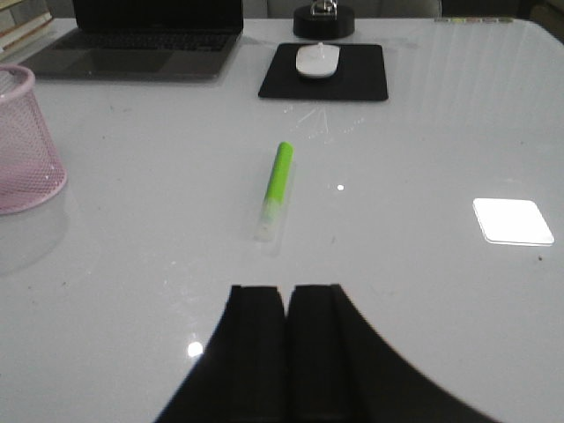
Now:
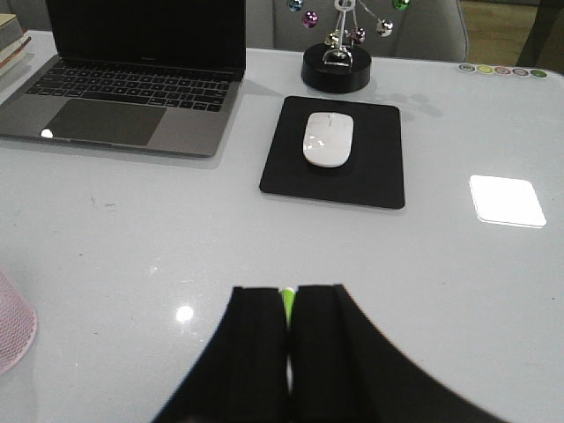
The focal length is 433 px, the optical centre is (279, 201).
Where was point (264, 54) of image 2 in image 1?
[260, 21]
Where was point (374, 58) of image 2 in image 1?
[358, 18]
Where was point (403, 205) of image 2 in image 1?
[386, 98]
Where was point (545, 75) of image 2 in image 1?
[511, 21]
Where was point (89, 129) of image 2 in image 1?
[107, 66]
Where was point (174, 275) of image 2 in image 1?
[185, 145]
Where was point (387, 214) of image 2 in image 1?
[372, 104]
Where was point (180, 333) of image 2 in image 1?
[192, 176]
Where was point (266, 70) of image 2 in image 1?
[262, 30]
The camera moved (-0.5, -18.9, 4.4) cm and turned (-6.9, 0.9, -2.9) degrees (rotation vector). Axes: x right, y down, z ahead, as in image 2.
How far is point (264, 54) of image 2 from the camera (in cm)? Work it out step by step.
In image 1: (260, 21)
Lens distortion: small
With the camera's turn undone = (260, 21) rotated by (6.9, -0.9, 2.9) degrees = (263, -45)
Disparity in y = -45 − 54 = -99 px
Pixels from centre = -45 − 201 = -246 px
Depth = (focal length × move down − pixels from centre × move ahead) / disparity = (433 × (-18.9) − (-246) × 4.4) / (-99) = (-8183.7 − (-1082.4)) / (-99) = -7101.3 / (-99) = 71.7 cm
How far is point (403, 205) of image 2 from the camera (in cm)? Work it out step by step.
In image 1: (386, 98)
Lens distortion: small
With the camera's turn undone = (386, 98) rotated by (6.9, -0.9, 2.9) degrees = (389, 47)
Disparity in y = 47 − 205 = -158 px
Pixels from centre = 47 − 201 = -154 px
Depth = (focal length × move down − pixels from centre × move ahead) / disparity = (433 × (-18.9) − (-154) × 4.4) / (-158) = (-8183.7 − (-677.6)) / (-158) = -7506.1 / (-158) = 47.5 cm
